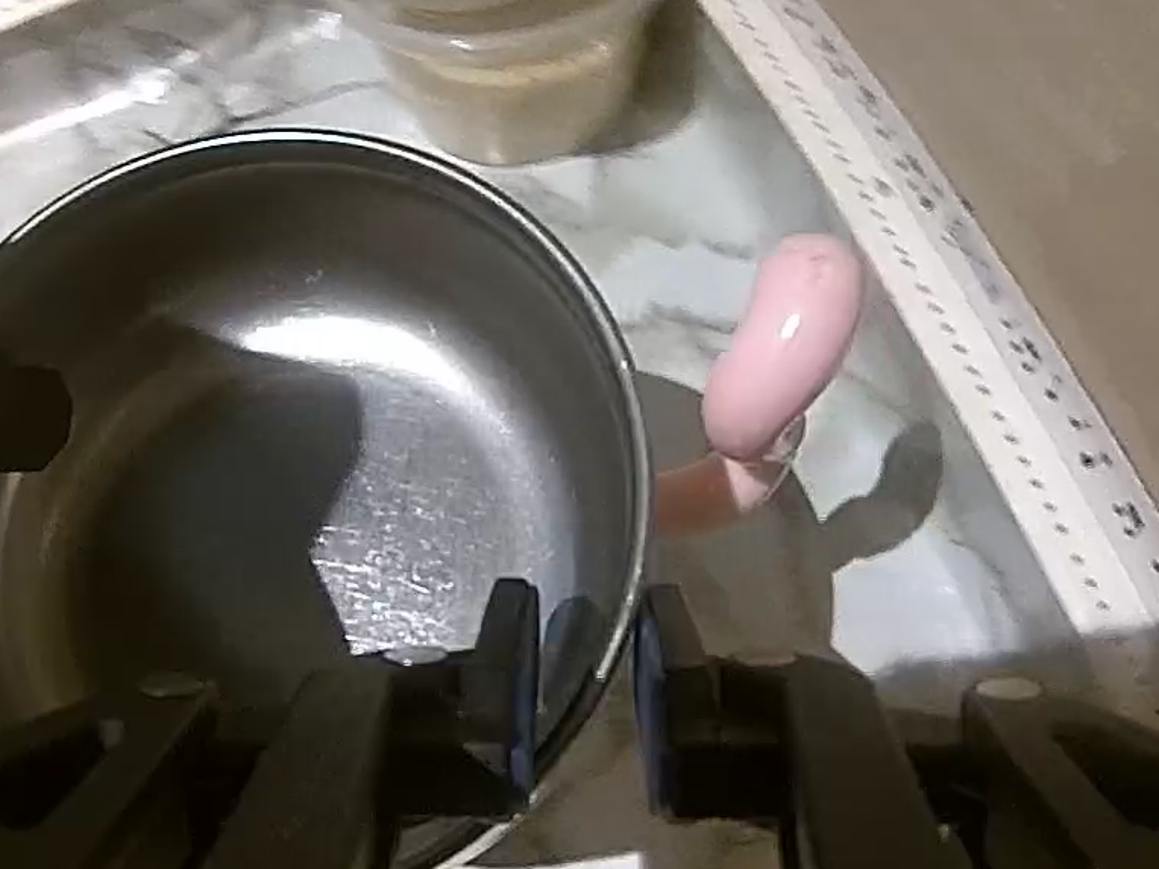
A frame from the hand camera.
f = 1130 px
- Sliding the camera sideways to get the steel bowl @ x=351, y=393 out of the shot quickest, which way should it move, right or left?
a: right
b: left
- a
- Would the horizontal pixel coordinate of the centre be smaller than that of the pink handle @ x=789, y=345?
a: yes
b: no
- a
